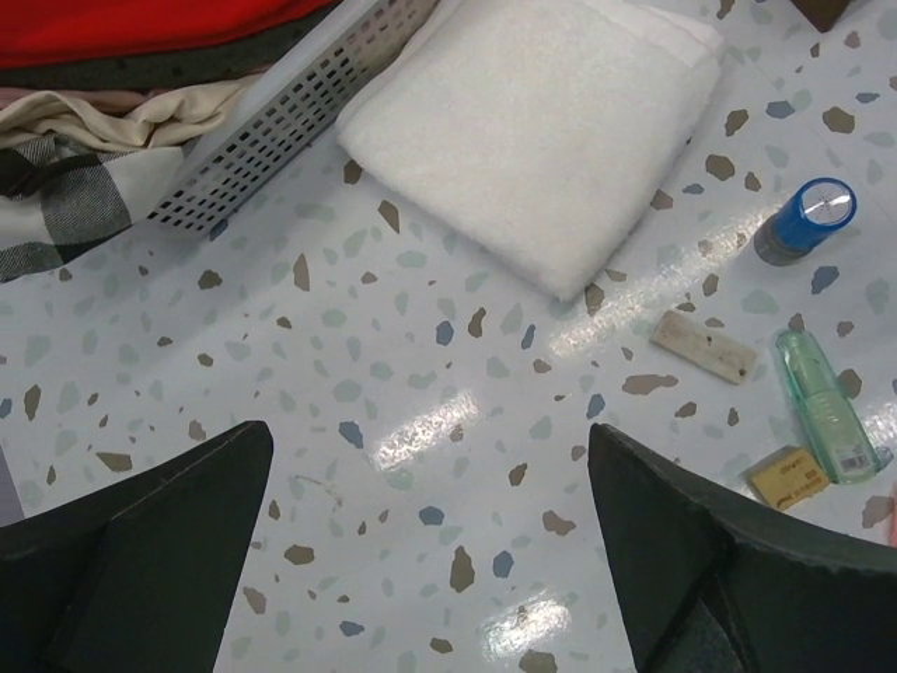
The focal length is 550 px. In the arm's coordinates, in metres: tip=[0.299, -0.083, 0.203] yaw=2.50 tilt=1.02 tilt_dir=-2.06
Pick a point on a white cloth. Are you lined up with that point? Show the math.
White cloth: pixel (534, 119)
Where the gripper would land if lowered straight down: (516, 431)
Offset right in the image ~ 0.018 m
Offset up in the image ~ 0.185 m
Image right, in the arm's axes = (cos(yaw), sin(yaw)) = (cos(2.50), sin(2.50)) = (-0.801, 0.598)
Image up, in the arm's axes = (-sin(yaw), cos(yaw)) = (-0.598, -0.801)
Move = offset right * image right + offset up * image up = 0.018 * (-0.801, 0.598) + 0.185 * (-0.598, -0.801) = (-0.125, -0.137) m
New position = tip + move = (0.299, -0.083) + (-0.125, -0.137) = (0.174, -0.220) m
Distance to move = sqrt((-0.125)**2 + (-0.137)**2) = 0.185 m
Lined up (within 0.02 m)? 0.185 >= 0.02, so no
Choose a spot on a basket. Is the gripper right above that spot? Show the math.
Basket: pixel (257, 157)
Where the gripper would land if lowered straight down: (516, 431)
Offset right in the image ~ -0.158 m
Offset up in the image ~ 0.174 m
Image right, in the arm's axes = (cos(yaw), sin(yaw)) = (cos(2.50), sin(2.50)) = (-0.801, 0.598)
Image up, in the arm's axes = (-sin(yaw), cos(yaw)) = (-0.598, -0.801)
Move = offset right * image right + offset up * image up = -0.158 * (-0.801, 0.598) + 0.174 * (-0.598, -0.801) = (0.023, -0.234) m
New position = tip + move = (0.299, -0.083) + (0.023, -0.234) = (0.322, -0.317) m
Distance to move = sqrt(0.023**2 + (-0.234)**2) = 0.235 m
Lined up (within 0.02 m)? 0.235 >= 0.02, so no
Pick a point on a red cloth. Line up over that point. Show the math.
Red cloth: pixel (48, 31)
Where the gripper would land if lowered straight down: (516, 431)
Offset right in the image ~ -0.172 m
Offset up in the image ~ 0.165 m
Image right, in the arm's axes = (cos(yaw), sin(yaw)) = (cos(2.50), sin(2.50)) = (-0.801, 0.598)
Image up, in the arm's axes = (-sin(yaw), cos(yaw)) = (-0.598, -0.801)
Move = offset right * image right + offset up * image up = -0.172 * (-0.801, 0.598) + 0.165 * (-0.598, -0.801) = (0.039, -0.235) m
New position = tip + move = (0.299, -0.083) + (0.039, -0.235) = (0.338, -0.318) m
Distance to move = sqrt(0.039**2 + (-0.235)**2) = 0.238 m
Lined up before moving (within 0.02 m)? 0.238 >= 0.02, so no
